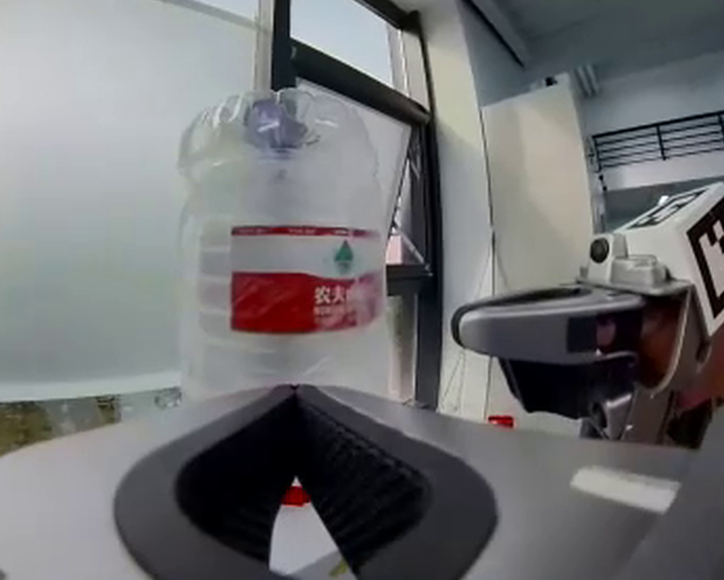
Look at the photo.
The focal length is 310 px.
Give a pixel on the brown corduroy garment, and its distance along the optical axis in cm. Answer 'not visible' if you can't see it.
not visible
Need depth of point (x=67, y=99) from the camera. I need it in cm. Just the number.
48.6
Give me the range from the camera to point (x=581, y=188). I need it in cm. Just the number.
111.6
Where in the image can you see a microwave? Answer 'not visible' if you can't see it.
not visible
